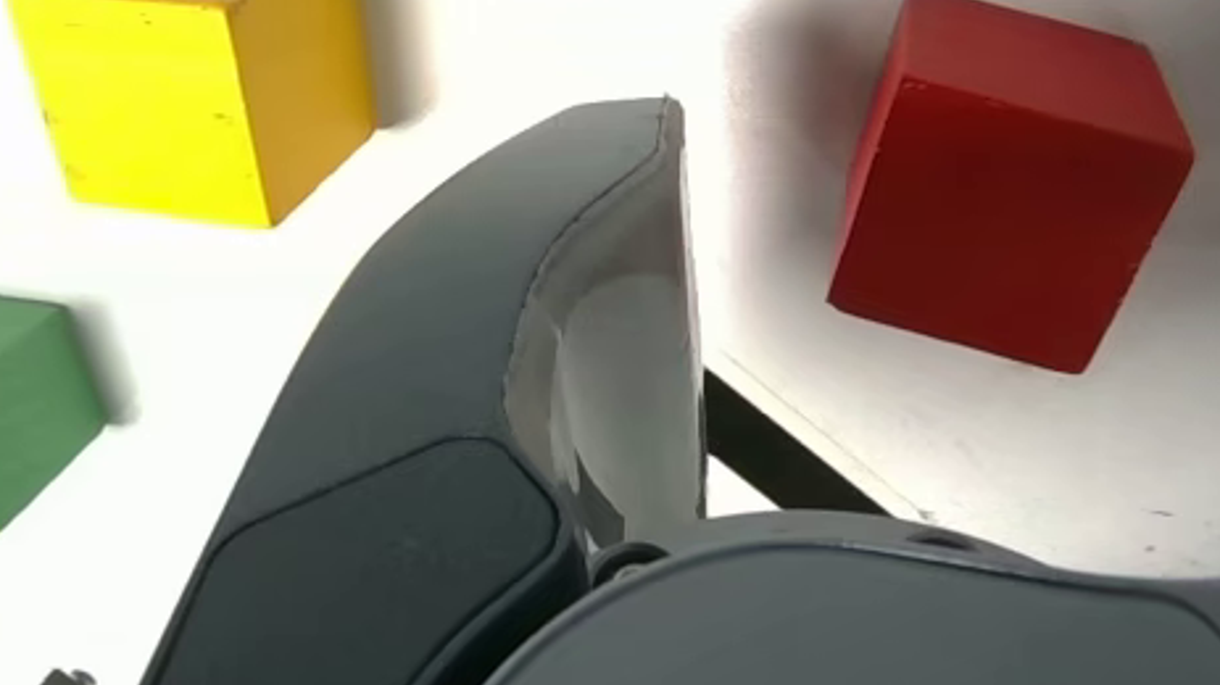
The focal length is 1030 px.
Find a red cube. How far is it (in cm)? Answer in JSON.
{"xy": [1005, 180], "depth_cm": 14.0}
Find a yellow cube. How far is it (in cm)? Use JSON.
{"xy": [198, 69], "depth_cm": 16.1}
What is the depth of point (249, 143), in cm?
16.6
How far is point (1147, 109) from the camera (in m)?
0.142
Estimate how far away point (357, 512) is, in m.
0.071
